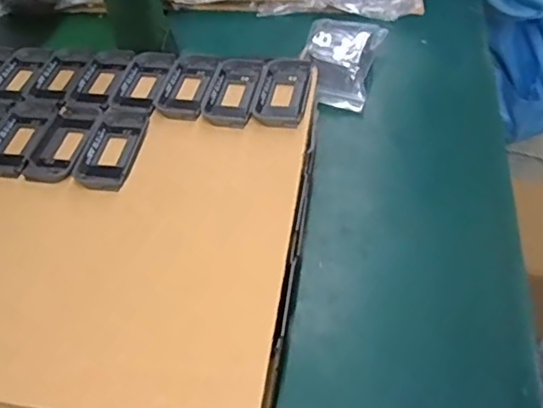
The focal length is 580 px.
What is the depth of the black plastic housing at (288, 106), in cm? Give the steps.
Opposite edges: (290, 58), (274, 126)
Real span ≈ 5.5 cm
Span in the image = √((290 - 274)² + (126 - 58)²) = 70 px
Depth = focal length · real span / span in the image = 580 · 5.5 / 70 = 45.6 cm
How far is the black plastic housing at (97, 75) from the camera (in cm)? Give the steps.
Opposite edges: (69, 103), (133, 54)
Real span ≈ 6.8 cm
Span in the image = √((133 - 69)² + (103 - 54)²) = 81 px
Depth = focal length · real span / span in the image = 580 · 6.8 / 81 = 48.7 cm
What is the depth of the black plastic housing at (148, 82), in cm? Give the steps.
Opposite edges: (156, 52), (131, 108)
Real span ≈ 5.0 cm
Span in the image = √((156 - 131)² + (108 - 52)²) = 61 px
Depth = focal length · real span / span in the image = 580 · 5.0 / 61 = 47.5 cm
